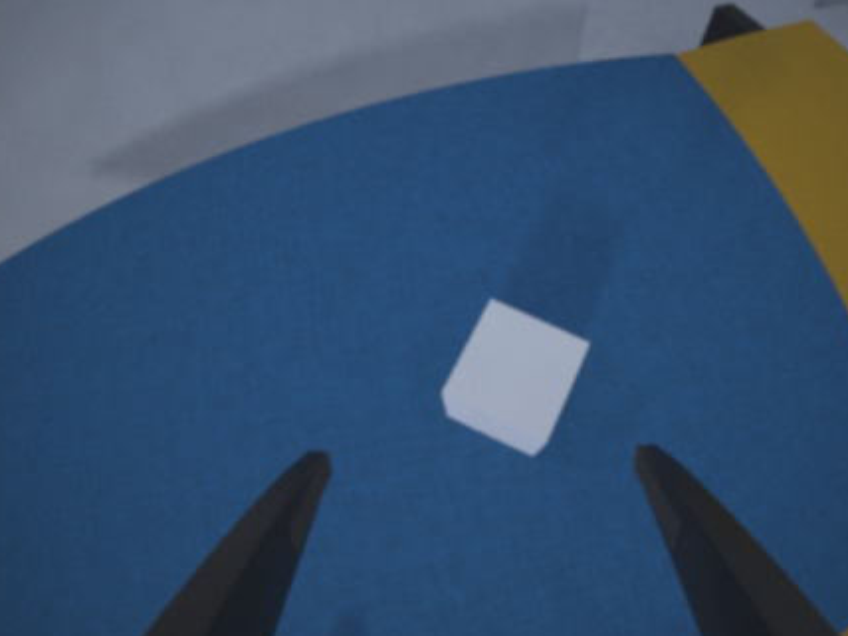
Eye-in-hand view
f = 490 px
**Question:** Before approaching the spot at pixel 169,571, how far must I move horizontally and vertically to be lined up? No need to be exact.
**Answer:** left by 16 centimetres / down by 10 centimetres

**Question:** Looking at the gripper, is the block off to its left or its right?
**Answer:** right

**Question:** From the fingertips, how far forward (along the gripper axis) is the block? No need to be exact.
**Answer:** 6 centimetres

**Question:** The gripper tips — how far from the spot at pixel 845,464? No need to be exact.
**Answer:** 22 centimetres

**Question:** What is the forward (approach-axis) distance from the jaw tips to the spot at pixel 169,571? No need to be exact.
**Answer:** 4 centimetres

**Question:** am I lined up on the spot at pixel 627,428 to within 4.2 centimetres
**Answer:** no

